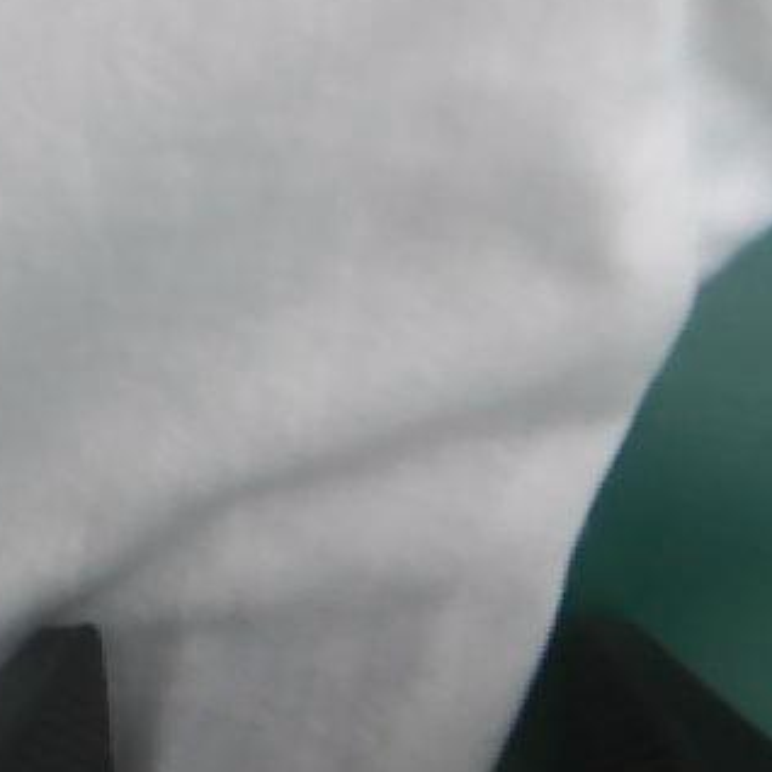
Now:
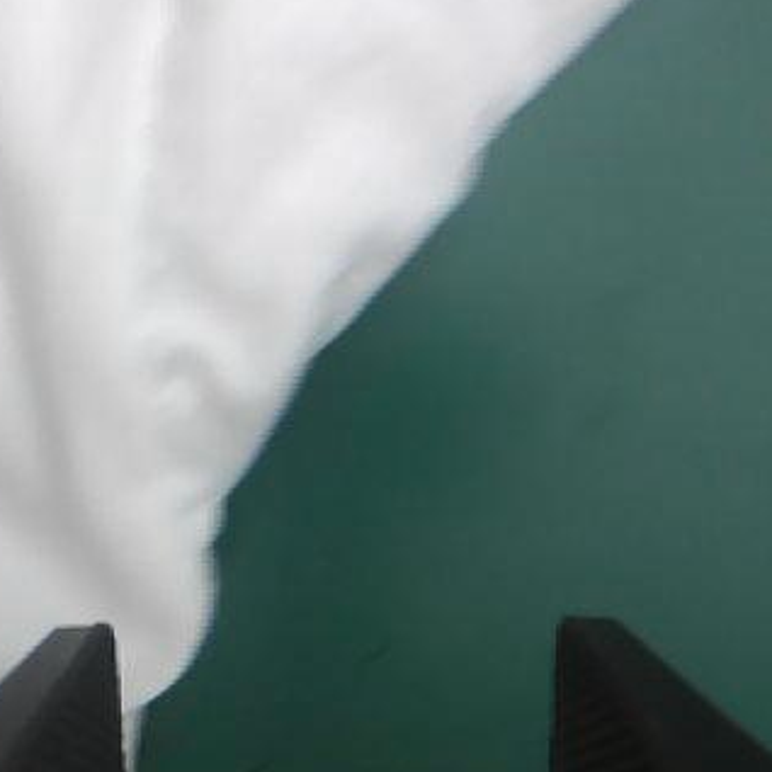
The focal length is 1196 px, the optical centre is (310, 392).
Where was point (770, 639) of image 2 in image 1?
out of view
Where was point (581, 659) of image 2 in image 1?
on the gripper
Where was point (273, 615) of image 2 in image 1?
out of view
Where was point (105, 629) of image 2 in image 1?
on the gripper
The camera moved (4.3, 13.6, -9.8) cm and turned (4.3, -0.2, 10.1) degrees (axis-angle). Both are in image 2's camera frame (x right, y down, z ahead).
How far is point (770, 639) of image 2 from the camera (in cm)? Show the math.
Same point in image 1: out of view, so can't triangulate
Depth by eye ≈ 23.6 cm
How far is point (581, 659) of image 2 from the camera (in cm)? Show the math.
Same point in image 1: it moves with the camera, so can't triangulate
Depth by eye ≈ 10.8 cm
